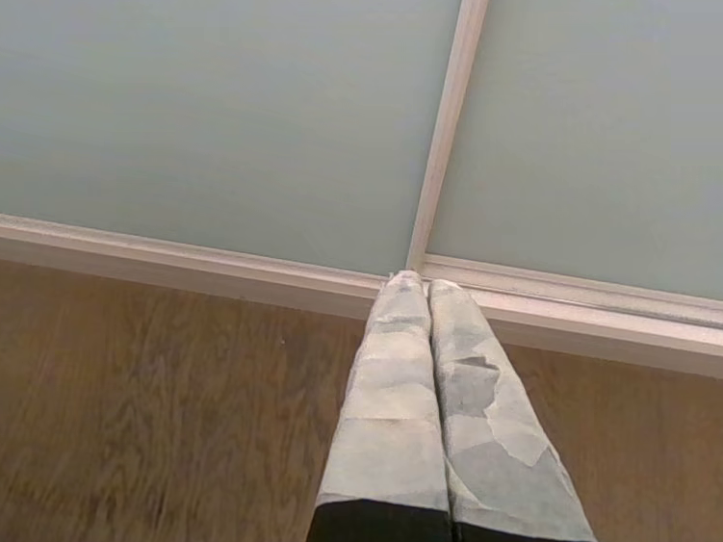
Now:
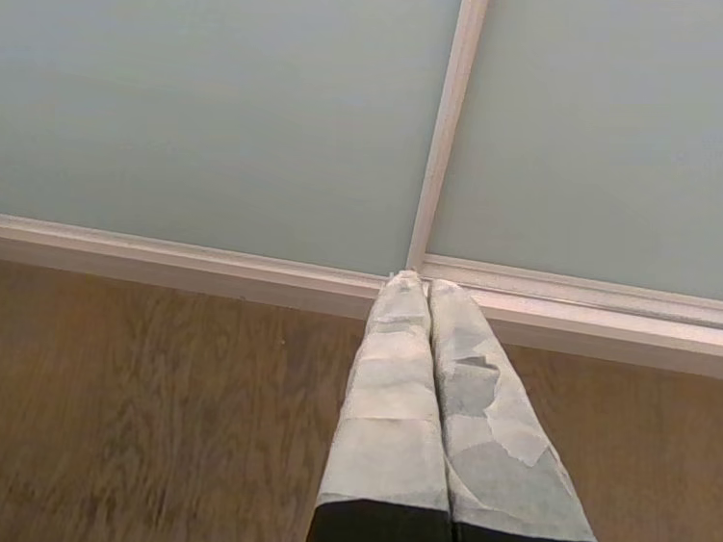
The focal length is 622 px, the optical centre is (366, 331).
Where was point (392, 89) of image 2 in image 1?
[391, 89]
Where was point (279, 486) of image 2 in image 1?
[279, 486]
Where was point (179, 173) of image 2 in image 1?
[178, 174]
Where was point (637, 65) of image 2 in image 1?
[638, 67]
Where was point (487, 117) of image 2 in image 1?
[487, 118]
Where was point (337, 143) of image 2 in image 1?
[337, 144]
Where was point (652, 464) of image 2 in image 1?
[652, 464]
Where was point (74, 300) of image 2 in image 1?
[74, 300]
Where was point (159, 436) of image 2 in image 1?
[159, 436]
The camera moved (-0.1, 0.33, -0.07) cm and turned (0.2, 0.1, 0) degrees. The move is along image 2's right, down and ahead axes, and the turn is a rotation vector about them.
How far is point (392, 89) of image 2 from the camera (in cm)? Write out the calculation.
Match in image 1: (391, 89)
Lens distortion: small
Corrected for the turn = (391, 89) rotated by (-0.2, -0.1, 0) degrees = (390, 92)
Shift in y = 92 − 89 = 3 px, too small to triangulate
Depth by eye ≈ 47.1 cm
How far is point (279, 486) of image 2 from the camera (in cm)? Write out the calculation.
Match in image 1: (279, 486)
Lens distortion: small
Corrected for the turn = (279, 486) rotated by (-0.2, -0.1, 0) degrees = (278, 488)
Shift in y = 488 − 486 = 2 px, too small to triangulate
Depth by eye ≈ 68.4 cm
